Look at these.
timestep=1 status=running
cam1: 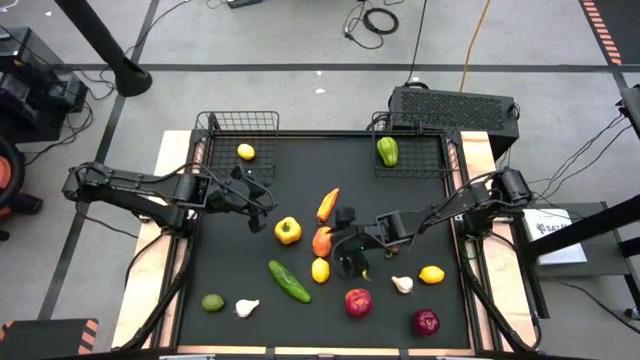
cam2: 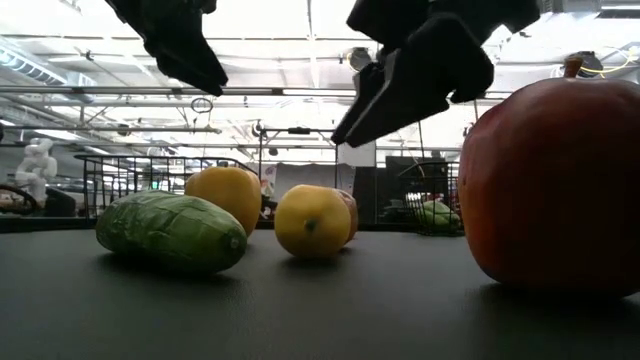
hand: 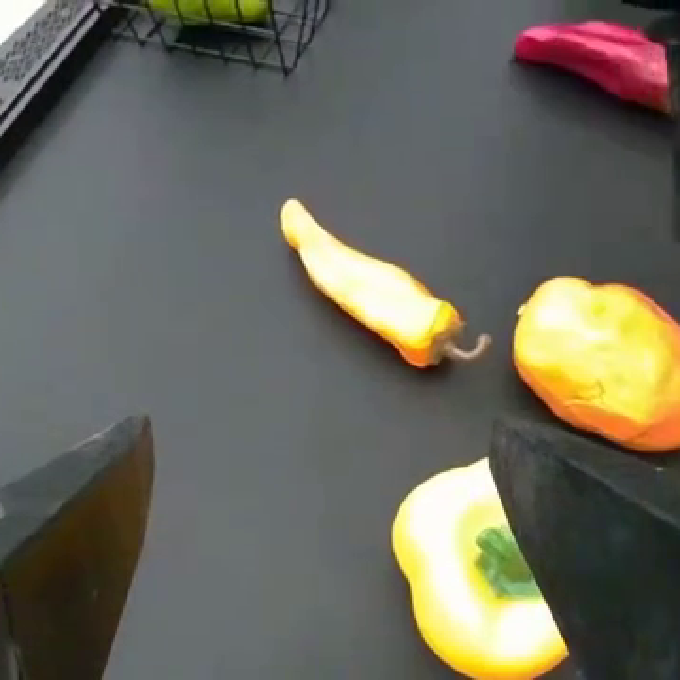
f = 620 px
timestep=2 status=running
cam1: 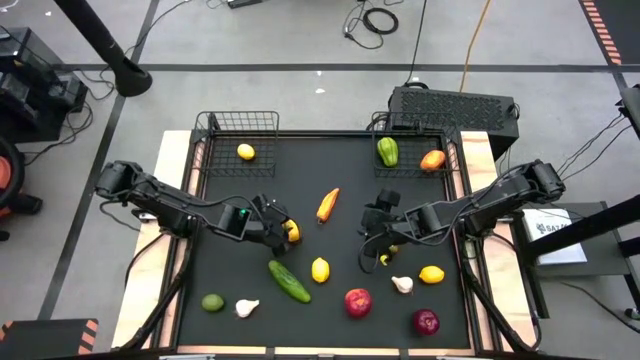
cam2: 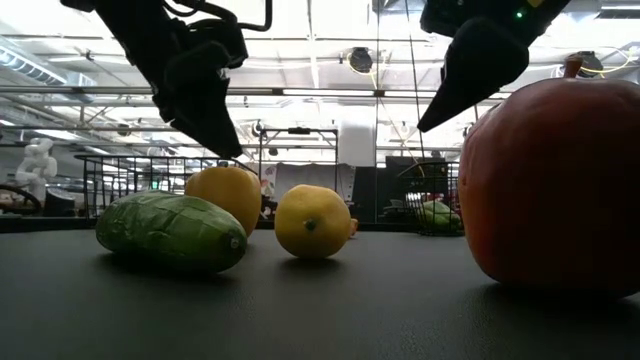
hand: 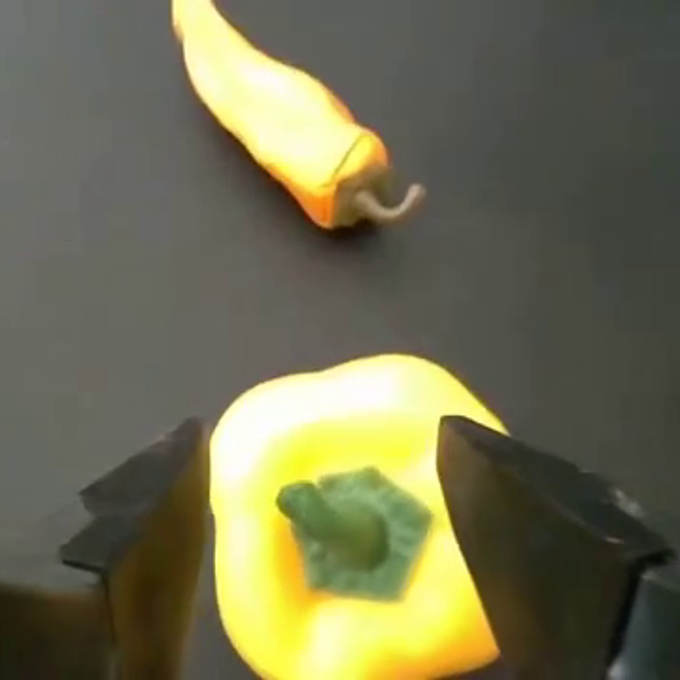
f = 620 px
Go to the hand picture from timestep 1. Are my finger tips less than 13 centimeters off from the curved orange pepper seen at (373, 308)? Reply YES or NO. NO
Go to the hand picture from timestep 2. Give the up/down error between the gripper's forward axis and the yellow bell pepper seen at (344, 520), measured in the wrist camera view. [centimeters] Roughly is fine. 2 centimeters down
